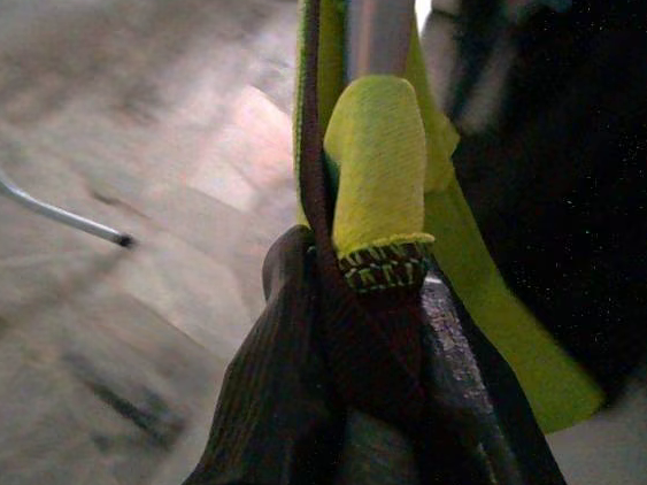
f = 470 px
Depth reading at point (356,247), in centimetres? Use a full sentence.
Point (356,247) lies at roughly 6 cm from the camera.

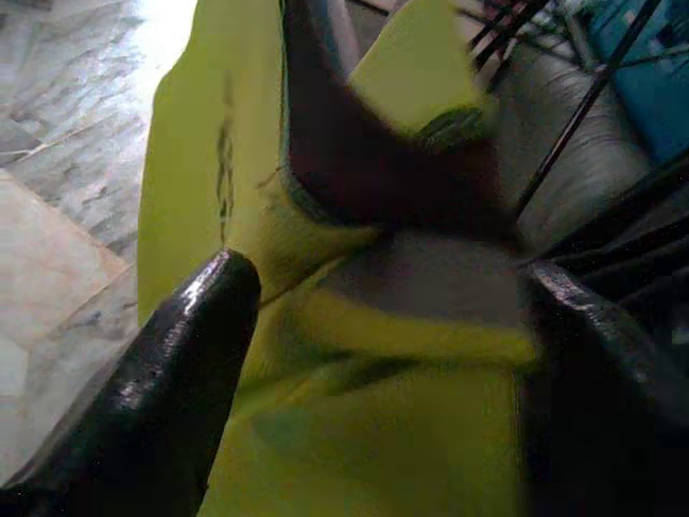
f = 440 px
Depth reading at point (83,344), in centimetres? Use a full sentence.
Point (83,344) lies at roughly 74 cm from the camera.

